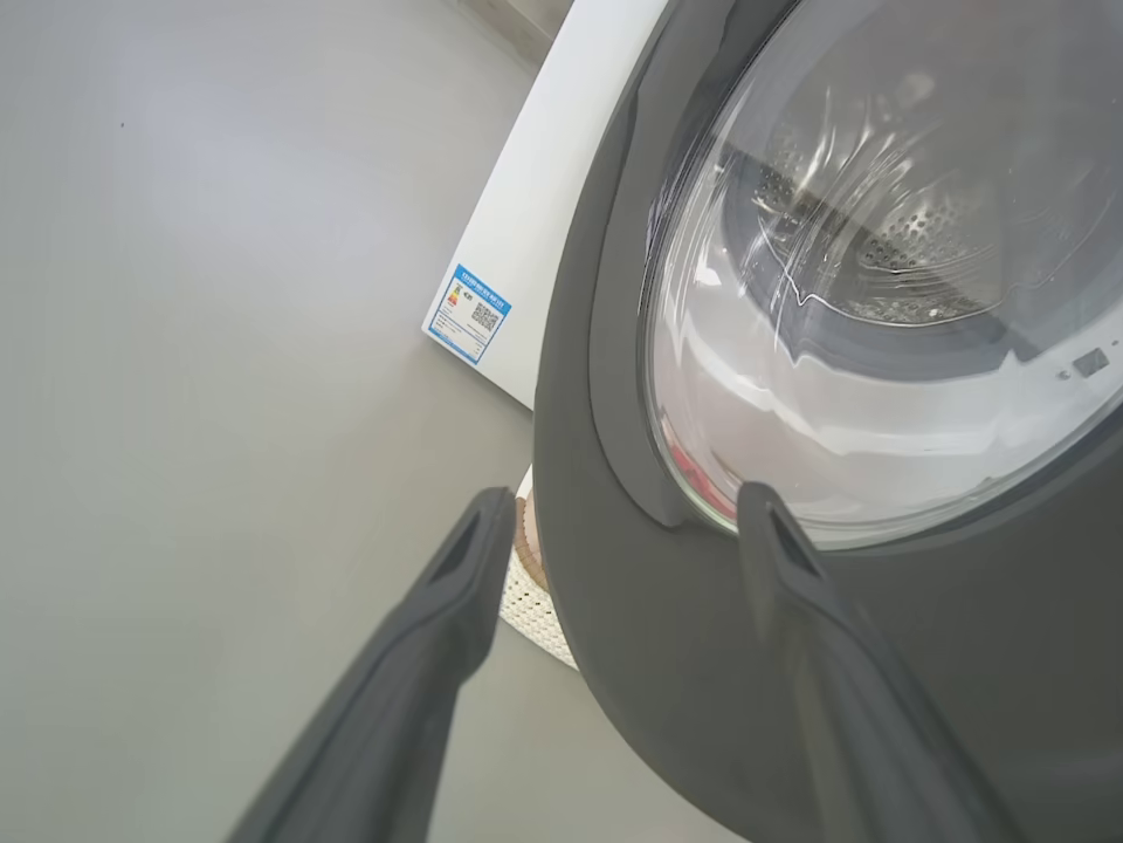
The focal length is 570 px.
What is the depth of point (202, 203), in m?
0.620
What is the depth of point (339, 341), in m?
0.640
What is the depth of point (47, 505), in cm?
42.8
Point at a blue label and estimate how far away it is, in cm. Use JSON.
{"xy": [469, 315], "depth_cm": 65.8}
